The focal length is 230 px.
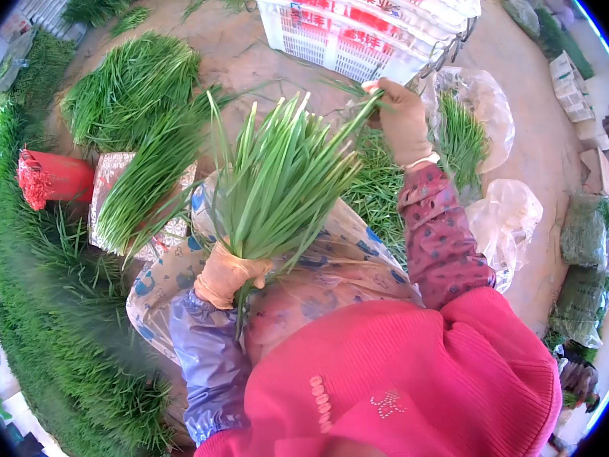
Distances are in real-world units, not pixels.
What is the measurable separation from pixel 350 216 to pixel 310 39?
0.680m

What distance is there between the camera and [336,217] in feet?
1.457

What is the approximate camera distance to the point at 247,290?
1.057ft

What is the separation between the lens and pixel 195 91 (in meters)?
0.802

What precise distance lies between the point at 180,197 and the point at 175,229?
3.50 inches

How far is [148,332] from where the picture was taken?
0.366m

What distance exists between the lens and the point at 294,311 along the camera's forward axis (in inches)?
12.01

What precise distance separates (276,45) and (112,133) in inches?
30.25

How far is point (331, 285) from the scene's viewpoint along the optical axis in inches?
12.98

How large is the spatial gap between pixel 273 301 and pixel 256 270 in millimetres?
63

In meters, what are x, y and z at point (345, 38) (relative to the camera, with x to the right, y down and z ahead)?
(0.139, -0.613, 0.564)

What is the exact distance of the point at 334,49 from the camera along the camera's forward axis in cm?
64.8

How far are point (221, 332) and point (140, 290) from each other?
270 millimetres

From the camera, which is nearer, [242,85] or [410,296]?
[410,296]

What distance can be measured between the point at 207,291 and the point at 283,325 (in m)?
0.112

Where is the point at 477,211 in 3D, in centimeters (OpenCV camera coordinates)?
(65.7, -5.9, 70.7)

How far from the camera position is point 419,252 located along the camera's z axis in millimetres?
311

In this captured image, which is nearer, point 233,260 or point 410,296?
point 233,260

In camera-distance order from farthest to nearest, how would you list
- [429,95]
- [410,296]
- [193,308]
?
[429,95] → [410,296] → [193,308]

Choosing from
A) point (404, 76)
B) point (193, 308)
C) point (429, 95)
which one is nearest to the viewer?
point (193, 308)

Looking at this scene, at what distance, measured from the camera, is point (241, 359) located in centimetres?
30.1

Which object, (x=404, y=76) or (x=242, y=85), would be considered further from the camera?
(x=242, y=85)

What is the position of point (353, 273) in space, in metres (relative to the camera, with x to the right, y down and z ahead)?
(0.074, 0.068, 0.343)
